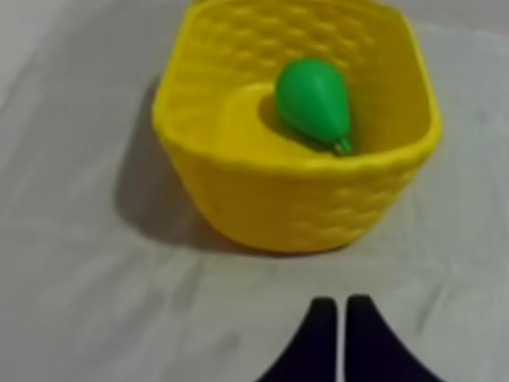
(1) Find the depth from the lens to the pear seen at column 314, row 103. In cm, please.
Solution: 43.4 cm.
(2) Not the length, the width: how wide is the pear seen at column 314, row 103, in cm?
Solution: 6.5 cm.
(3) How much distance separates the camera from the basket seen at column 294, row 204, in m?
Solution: 0.317 m.
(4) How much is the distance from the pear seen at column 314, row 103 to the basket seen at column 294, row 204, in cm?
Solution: 14.8 cm.
